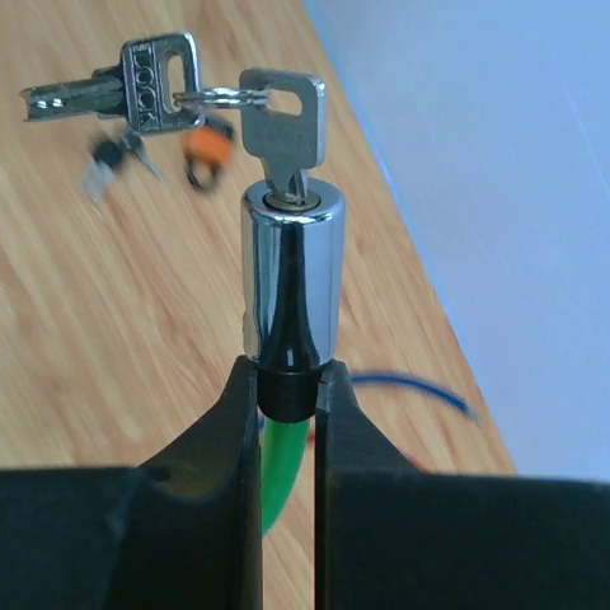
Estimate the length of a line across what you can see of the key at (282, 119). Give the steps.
True size ~ 2.5 cm
Opposite edges: (282, 71), (282, 203)
Size in pixels = 203 - 71 = 132 px
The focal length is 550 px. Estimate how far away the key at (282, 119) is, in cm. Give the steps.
Distance from the camera = focal length * true size / size in pixels = 550 * 2.5 / 132 = 10.4 cm
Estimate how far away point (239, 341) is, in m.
0.507
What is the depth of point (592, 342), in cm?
58.5
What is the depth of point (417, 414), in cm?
63.0
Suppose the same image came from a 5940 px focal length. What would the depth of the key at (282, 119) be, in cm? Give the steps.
Distance from the camera = focal length * true size / size in pixels = 5940 * 2.5 / 132 = 112.5 cm
